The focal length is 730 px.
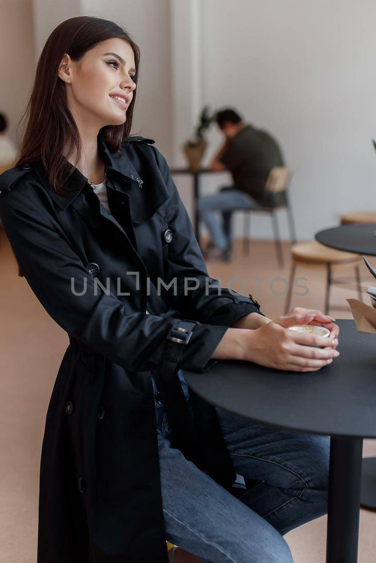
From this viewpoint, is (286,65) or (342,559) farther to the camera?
(286,65)

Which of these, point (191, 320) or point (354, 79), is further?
point (354, 79)

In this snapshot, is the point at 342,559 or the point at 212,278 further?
the point at 212,278

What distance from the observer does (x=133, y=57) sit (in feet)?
4.64

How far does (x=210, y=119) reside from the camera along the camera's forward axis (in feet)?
18.6

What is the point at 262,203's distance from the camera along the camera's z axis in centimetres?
534

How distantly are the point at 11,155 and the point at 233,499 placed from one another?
5.11 m

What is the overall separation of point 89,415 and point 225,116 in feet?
14.3

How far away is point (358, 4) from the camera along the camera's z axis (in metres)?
5.48

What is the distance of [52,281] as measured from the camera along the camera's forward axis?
1240 millimetres

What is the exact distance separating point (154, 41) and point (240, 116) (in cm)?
99

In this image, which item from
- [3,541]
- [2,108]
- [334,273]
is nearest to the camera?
[3,541]

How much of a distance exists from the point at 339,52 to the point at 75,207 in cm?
479

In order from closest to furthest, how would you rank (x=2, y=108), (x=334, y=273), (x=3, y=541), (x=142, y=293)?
1. (x=142, y=293)
2. (x=3, y=541)
3. (x=334, y=273)
4. (x=2, y=108)

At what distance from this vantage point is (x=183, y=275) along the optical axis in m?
1.48

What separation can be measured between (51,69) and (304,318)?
63cm

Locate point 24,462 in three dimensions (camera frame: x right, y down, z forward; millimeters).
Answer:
(-550, 606, 2461)

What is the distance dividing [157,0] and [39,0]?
3.15ft

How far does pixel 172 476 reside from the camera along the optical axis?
49.1 inches

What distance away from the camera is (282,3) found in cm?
567

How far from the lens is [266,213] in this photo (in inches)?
240

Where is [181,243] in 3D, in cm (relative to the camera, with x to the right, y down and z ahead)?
(-1, -8, 150)

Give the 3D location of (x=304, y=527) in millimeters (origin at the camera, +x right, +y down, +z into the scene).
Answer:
(325, 685, 2045)
